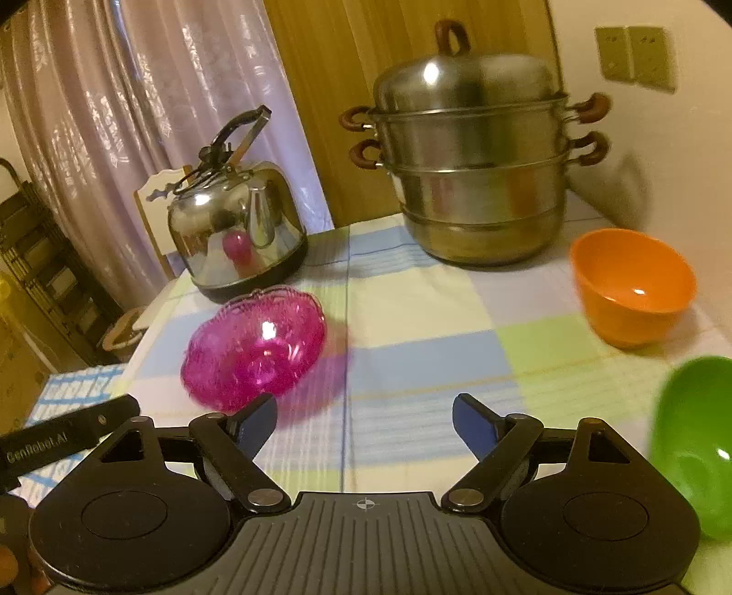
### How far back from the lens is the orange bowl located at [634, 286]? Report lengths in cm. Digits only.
30.6

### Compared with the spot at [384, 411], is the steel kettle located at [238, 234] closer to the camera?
Nope

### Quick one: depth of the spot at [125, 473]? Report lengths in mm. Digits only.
54

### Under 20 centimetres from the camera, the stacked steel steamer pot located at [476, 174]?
Nope

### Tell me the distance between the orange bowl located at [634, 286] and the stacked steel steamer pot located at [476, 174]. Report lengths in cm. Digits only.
23.2

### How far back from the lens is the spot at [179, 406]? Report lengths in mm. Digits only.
380

